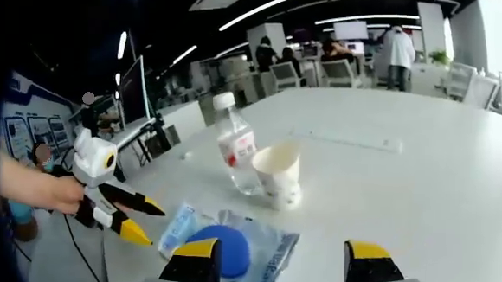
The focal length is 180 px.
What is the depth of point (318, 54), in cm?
309.0
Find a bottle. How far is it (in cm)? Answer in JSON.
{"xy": [236, 136], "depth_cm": 26.2}
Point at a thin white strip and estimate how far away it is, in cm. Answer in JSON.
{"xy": [192, 48], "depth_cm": 420.7}
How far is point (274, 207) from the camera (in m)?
0.28
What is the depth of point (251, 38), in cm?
452.6
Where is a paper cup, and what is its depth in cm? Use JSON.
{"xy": [277, 162], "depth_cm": 26.7}
